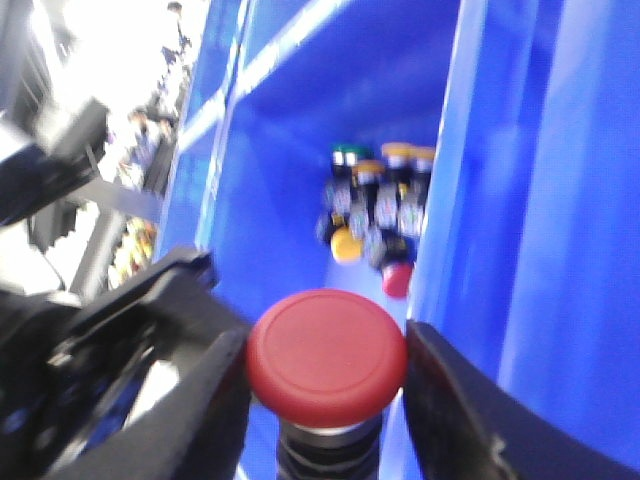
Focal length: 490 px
Query: I'd like to know which is nearer the camera: the spot at pixel (523, 23) or the spot at pixel (467, 432).
Result: the spot at pixel (467, 432)
Query: Need depth of the spot at pixel (577, 150) from the camera.
Result: 151 mm
Query: So how far is the spot at pixel (523, 23) from the spot at pixel (467, 432)?
Result: 178 mm
